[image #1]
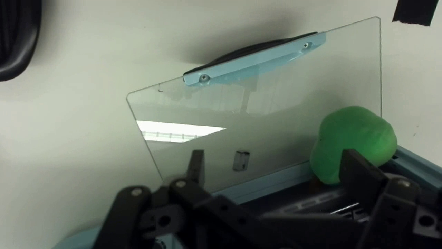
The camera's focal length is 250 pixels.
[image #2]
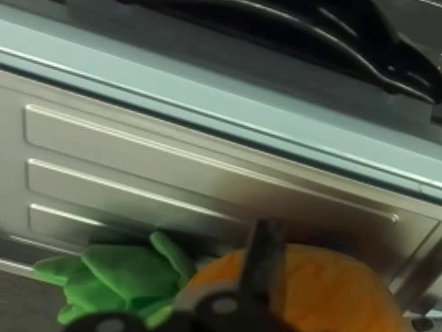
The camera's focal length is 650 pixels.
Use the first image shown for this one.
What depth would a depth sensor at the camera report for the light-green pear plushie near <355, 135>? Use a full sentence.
Measured from the camera, the light-green pear plushie near <355, 135> is 8.9 inches away.
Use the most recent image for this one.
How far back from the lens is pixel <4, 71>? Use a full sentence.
From the look of it, pixel <4, 71> is 9.6 inches from the camera.
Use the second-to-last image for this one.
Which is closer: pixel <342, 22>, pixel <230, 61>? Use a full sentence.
Of the two, pixel <342, 22> and pixel <230, 61>, the one nearest the camera is pixel <230, 61>.
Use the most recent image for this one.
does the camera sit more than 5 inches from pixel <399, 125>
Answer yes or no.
yes
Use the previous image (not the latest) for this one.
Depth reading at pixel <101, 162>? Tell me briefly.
From the lens, pixel <101, 162> is about 11.7 inches away.
